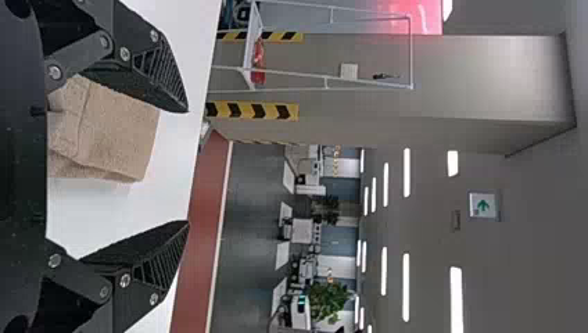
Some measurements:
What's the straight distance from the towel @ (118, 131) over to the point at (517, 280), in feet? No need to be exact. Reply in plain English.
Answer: Somewhere around 10 feet.
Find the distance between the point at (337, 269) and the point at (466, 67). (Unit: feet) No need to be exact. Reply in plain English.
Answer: About 39 feet.
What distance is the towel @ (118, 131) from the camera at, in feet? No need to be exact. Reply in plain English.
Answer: Somewhere near 1 foot.
